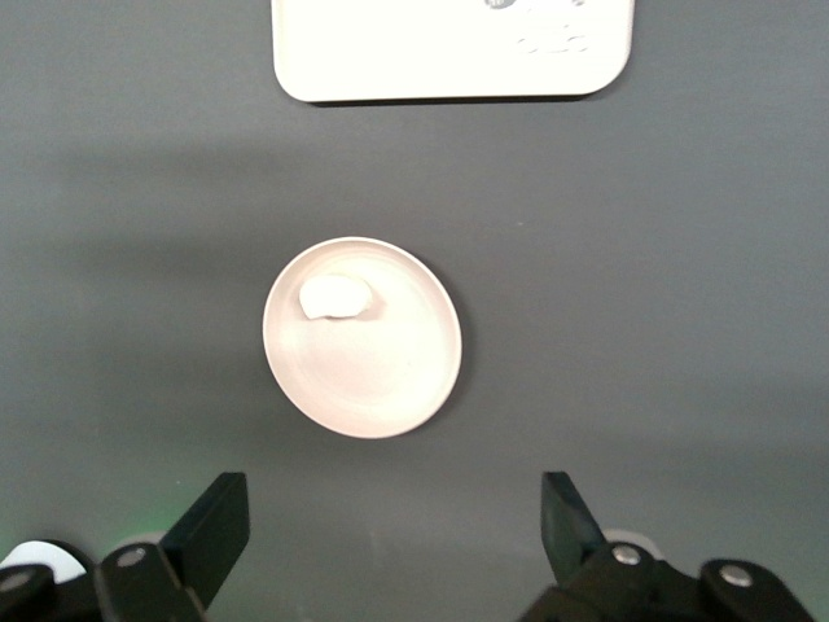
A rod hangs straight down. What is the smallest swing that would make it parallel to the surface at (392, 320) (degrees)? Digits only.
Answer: 89
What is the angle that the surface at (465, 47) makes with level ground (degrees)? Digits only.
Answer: 0
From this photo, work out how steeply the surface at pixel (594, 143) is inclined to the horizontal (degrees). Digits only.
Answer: 0
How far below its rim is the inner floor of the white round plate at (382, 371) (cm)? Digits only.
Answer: 1.7
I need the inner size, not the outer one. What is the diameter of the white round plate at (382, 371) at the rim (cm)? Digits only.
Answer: 18.5
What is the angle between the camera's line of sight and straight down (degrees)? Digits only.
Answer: 16
